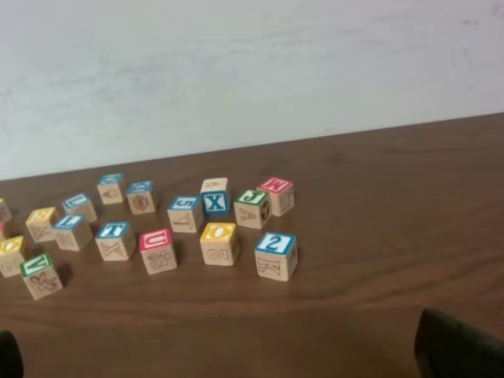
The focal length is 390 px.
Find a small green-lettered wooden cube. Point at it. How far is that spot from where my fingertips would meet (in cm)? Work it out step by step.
Where the fingertips would meet: pixel (204, 356), depth ≈ 9.5 cm
Small green-lettered wooden cube: pixel (39, 275), depth ≈ 37.7 cm
Forward = object depth − fingertip depth = 37.7 − 9.5 = 28.2 cm
Right of the fingertips ≈ -16.1 cm
Down from the fingertips ≈ 2.6 cm
Straight-line distance = √(forward² + right² + down²) = √(28.2² + (-16.1)² + 2.6²) = 32.6 cm
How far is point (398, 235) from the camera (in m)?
0.373
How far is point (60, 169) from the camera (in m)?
0.663
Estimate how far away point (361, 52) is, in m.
0.532
